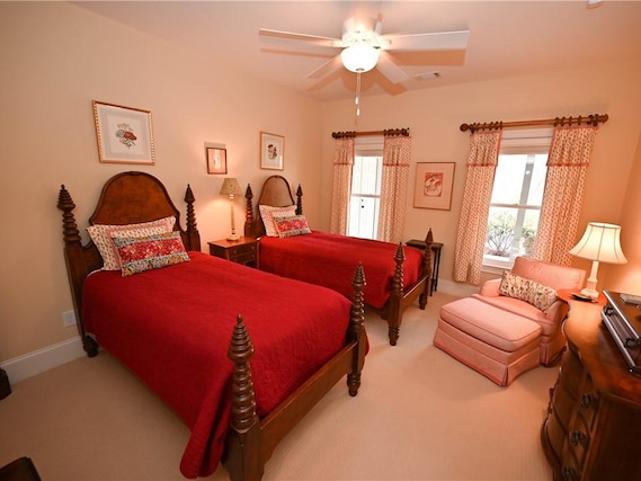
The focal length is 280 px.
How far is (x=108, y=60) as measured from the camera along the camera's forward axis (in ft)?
8.05

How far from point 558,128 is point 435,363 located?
280 centimetres

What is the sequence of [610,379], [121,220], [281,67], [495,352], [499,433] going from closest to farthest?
[610,379]
[499,433]
[495,352]
[121,220]
[281,67]

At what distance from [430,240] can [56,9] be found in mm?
3741

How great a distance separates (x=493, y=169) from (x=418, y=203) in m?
1.02

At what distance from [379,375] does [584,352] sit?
1385 mm

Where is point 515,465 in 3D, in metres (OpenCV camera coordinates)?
(1.08, 1.24, 1.51)

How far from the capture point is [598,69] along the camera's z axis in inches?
106

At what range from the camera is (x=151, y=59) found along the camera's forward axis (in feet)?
8.88

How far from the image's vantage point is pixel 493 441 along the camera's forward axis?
167 centimetres

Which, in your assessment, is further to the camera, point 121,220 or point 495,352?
point 121,220

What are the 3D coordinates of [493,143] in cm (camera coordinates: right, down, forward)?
(209, -116, 330)

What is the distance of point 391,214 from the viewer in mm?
4187

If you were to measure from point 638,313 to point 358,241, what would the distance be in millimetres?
2507

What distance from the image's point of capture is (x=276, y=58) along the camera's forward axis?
2.99 m

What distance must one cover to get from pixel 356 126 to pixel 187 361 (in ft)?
12.9

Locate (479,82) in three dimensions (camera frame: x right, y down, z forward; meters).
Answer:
(1.94, -1.91, 3.35)

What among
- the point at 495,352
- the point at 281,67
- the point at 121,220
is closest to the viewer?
the point at 495,352

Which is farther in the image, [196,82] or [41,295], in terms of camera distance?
[196,82]

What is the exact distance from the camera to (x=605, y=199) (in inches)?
112

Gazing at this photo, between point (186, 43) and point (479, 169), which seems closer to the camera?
point (186, 43)

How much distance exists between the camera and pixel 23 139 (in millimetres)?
2122

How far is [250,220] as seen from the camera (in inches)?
150
